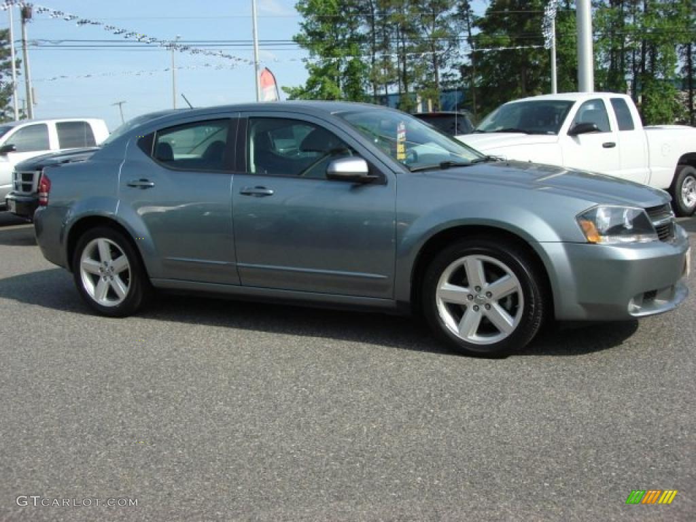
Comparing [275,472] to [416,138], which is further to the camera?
[416,138]

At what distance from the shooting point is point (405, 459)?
137 inches

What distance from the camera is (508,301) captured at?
4852mm

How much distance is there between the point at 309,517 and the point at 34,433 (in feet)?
5.59

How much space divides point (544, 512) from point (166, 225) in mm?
3749

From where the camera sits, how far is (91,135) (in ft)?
47.6

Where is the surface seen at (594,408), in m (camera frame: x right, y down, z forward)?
(1.23, 0.74, 3.97)

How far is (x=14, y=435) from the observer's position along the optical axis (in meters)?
3.94

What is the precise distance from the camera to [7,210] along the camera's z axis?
538 inches

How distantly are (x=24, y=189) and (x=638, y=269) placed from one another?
9.05m

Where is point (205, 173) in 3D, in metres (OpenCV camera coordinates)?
(-1.03, -0.63, 5.77)

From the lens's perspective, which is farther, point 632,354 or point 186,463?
point 632,354

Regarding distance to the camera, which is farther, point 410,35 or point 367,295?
point 410,35

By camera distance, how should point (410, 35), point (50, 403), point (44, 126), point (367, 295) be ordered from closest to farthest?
point (50, 403) → point (367, 295) → point (44, 126) → point (410, 35)

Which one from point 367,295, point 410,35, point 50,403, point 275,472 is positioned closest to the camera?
point 275,472

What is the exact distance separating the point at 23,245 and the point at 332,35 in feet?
133

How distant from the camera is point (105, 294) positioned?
632 cm

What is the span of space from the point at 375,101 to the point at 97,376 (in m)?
50.9

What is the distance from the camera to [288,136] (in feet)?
18.3

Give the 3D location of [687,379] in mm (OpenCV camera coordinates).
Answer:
(1847, 645, 4344)

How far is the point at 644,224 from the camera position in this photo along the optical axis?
4.74 m

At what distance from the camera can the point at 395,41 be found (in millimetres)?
53594

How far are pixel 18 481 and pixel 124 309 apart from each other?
2.90 metres
